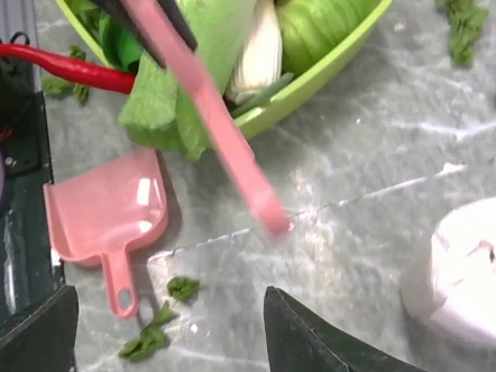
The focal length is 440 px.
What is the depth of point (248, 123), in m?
0.416
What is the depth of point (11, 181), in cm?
55.9
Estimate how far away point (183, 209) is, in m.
0.488
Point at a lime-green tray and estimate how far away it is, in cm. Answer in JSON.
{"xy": [269, 117], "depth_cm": 44.0}
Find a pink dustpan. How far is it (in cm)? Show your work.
Position in the image: (107, 212)
Endpoints: (56, 250), (166, 225)
Span in the image = sqrt((166 - 56)**2 + (250 - 225)**2) = 113 px
Actual span ~ 12.7 cm
Depth = focal length * actual span / span in the image = 440 * 12.7 / 113 = 49.5 cm
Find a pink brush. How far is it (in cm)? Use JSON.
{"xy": [235, 152], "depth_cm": 16.4}
